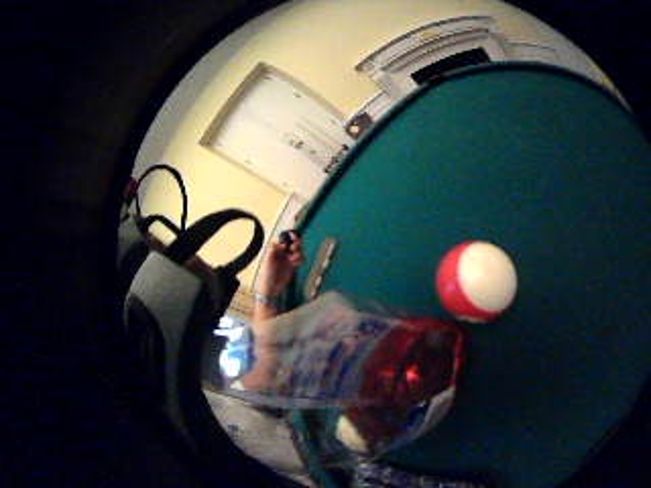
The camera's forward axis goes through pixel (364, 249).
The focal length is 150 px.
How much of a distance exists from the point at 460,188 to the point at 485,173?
0.045 metres

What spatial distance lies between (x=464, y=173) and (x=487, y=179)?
0.143 ft

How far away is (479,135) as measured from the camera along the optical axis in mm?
202

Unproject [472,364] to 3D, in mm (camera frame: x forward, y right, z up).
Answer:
(102, 104, -110)

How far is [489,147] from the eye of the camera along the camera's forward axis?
6.95 inches

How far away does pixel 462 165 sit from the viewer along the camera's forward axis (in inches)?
8.27

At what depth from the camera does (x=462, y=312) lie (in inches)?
3.76

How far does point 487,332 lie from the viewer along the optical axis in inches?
4.22

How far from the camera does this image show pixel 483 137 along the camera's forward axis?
0.193m

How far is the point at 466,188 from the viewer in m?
0.189

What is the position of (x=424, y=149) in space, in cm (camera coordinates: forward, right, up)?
(30.6, 14.0, 23.6)

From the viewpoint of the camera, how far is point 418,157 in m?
0.309

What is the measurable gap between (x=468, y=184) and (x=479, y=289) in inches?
7.12

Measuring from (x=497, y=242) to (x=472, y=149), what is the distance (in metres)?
0.195

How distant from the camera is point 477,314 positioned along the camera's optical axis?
3.40 inches

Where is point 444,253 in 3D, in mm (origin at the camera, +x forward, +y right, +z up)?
(179, 100, -4)

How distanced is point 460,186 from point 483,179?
36mm

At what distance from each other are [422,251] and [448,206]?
0.256ft
